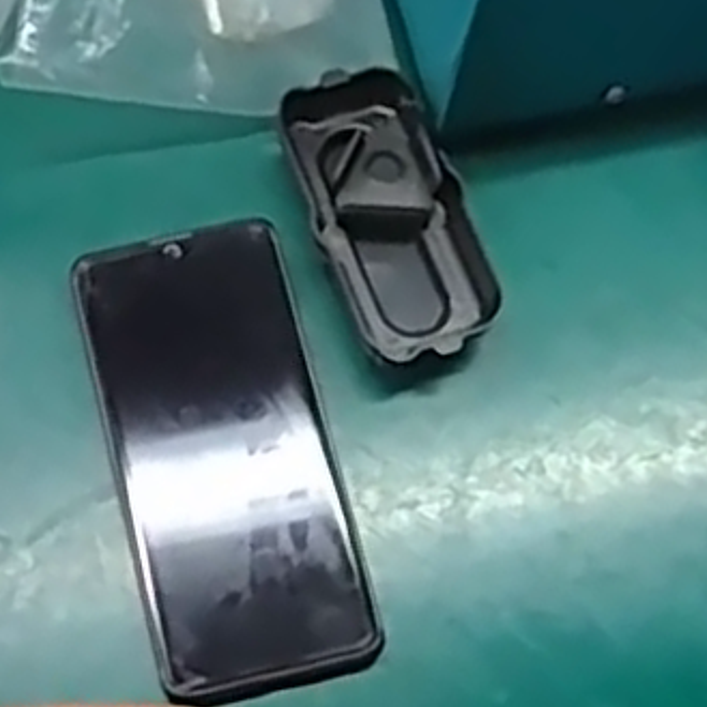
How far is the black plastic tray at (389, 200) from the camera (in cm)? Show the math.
Edges: (339, 79), (448, 358)
Physical size ≈ 10.9 cm
Size in the image = √((448 - 339)² + (358 - 79)²) = 300 px
Focal length ≈ 1330 px
Distance = focal length × physical size / size in the image = 1330 × 10.9 / 300 = 48.3 cm
